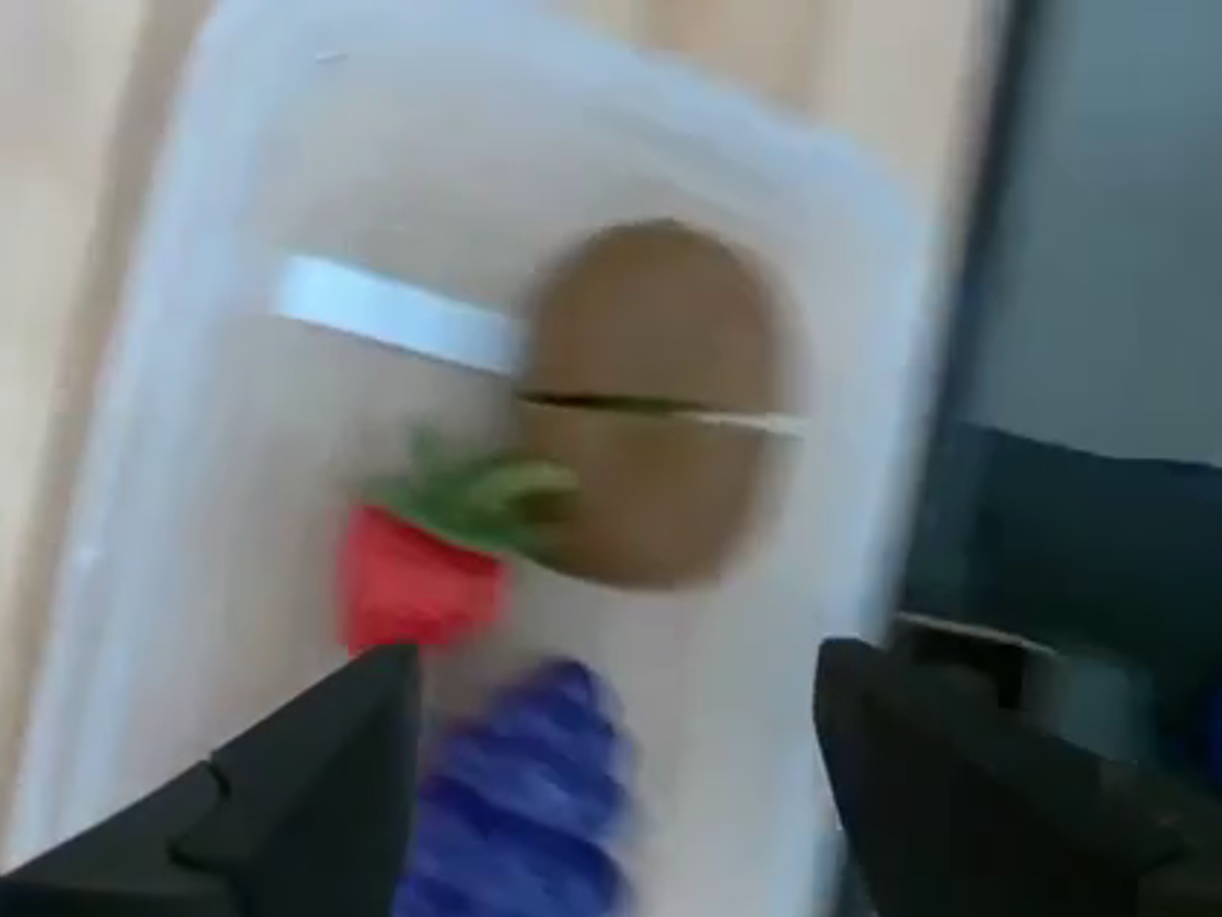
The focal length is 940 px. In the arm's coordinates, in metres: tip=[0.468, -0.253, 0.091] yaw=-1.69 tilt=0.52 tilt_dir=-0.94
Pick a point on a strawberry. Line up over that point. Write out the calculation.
Strawberry: pixel (439, 526)
Going straight down, the gripper lands at: (467, 633)
Gap right in the picture: about -0.006 m
Gap up in the picture: about 0.019 m
Picture right, in the arm's axes = (cos(yaw), sin(yaw)) = (cos(-1.69), sin(-1.69)) = (-0.119, -0.993)
Picture up, in the arm's axes = (-sin(yaw), cos(yaw)) = (0.993, -0.119)
Move = gap right * picture right + gap up * picture up = -0.006 * (-0.119, -0.993) + 0.019 * (0.993, -0.119) = (0.020, 0.004) m
New position = tip + move = (0.468, -0.253) + (0.020, 0.004) = (0.488, -0.249) m
Length of the move = sqrt(0.020^2 + 0.004^2) = 0.02040 m
Lined up to begin with (within 0.02 m)? 0.02040 >= 0.02, so no
